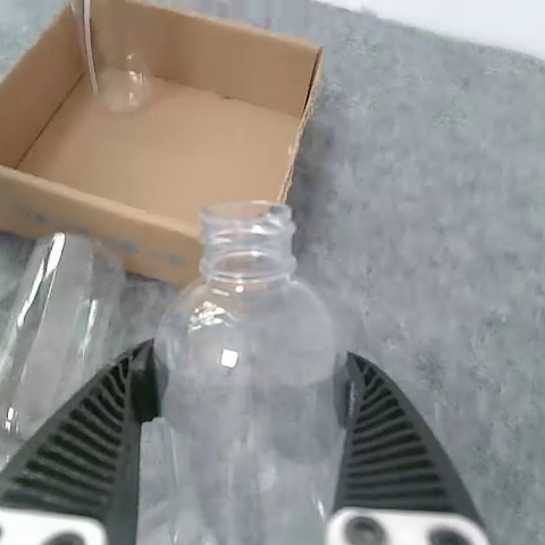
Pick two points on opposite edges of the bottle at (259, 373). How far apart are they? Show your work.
Actual span ≈ 4.3 cm
Edges: (158, 377), (341, 370)
Span in pixels = √((341 − 158)² + (377 − 370)²) = 183 px
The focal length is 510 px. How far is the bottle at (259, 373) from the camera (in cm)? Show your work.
Depth = focal length × actual span ÷ span in pixels = 510 × 4.3 ÷ 183 = 12.0 cm
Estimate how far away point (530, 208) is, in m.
0.33
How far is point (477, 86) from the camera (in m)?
0.39
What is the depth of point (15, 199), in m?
0.25
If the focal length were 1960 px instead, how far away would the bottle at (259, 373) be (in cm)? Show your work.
Depth = focal length × actual span ÷ span in pixels = 1960 × 4.3 ÷ 183 = 46.1 cm
